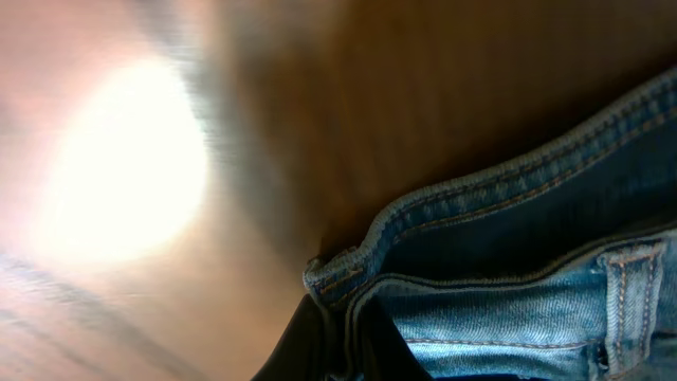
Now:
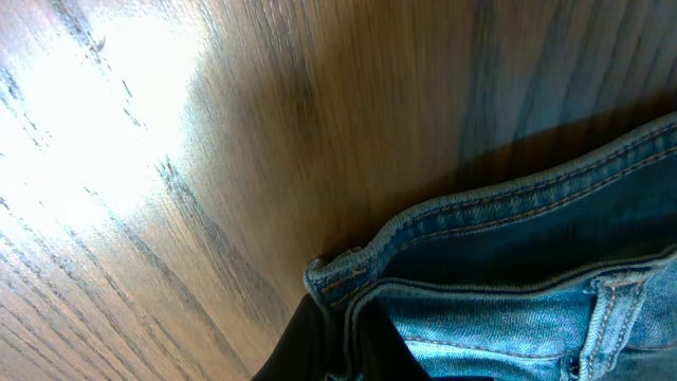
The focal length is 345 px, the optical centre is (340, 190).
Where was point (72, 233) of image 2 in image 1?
out of view
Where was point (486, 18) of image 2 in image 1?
out of view
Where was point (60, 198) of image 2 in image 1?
out of view
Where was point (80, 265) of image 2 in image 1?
out of view
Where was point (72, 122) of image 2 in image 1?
out of view
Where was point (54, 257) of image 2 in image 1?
out of view
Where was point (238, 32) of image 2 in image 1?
out of view
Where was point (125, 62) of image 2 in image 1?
out of view
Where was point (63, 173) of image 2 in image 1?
out of view
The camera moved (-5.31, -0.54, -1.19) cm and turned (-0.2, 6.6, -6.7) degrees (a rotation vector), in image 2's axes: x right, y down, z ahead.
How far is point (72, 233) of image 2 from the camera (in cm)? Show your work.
In image 1: out of view, so can't triangulate
Estimated depth ≈ 7.9 cm
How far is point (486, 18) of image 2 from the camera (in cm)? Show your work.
In image 1: out of view, so can't triangulate
Estimated depth ≈ 6.3 cm
